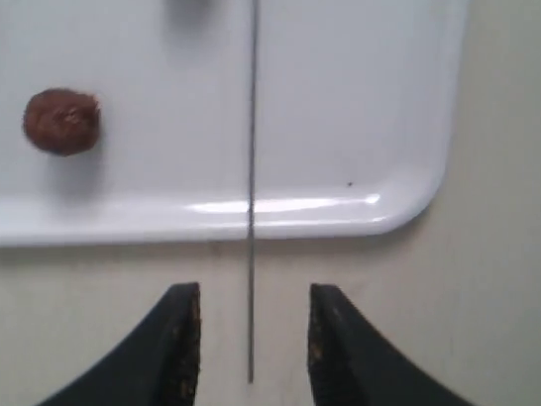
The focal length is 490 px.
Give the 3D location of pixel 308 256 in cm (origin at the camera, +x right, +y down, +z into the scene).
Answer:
(1.8, 2.5, 22.7)

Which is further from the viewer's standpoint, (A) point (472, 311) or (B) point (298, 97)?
(A) point (472, 311)

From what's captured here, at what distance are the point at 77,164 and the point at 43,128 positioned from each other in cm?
3.2

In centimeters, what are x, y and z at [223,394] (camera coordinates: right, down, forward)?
(-2.4, 9.6, 24.8)

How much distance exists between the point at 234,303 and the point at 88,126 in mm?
105

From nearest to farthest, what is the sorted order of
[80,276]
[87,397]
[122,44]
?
[87,397], [122,44], [80,276]

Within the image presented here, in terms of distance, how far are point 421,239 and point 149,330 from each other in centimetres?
16.4

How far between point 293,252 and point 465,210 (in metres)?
0.079

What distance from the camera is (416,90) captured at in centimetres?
20.4

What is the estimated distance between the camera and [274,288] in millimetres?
231

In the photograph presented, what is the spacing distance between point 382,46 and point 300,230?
8.3cm

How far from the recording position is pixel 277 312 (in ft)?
0.772

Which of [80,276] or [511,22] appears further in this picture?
[80,276]

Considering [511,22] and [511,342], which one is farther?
[511,342]

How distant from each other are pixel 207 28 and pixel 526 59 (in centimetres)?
13.0

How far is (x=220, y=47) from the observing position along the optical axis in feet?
0.643

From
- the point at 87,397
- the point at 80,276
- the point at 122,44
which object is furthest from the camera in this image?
the point at 80,276

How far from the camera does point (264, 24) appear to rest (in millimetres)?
194

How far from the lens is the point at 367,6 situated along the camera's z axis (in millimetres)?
193

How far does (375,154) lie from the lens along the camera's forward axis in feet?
0.698

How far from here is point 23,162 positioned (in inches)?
8.18

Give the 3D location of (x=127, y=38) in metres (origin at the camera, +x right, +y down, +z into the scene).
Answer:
(-0.058, -0.066, 0.194)

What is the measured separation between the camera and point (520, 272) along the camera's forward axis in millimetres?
233
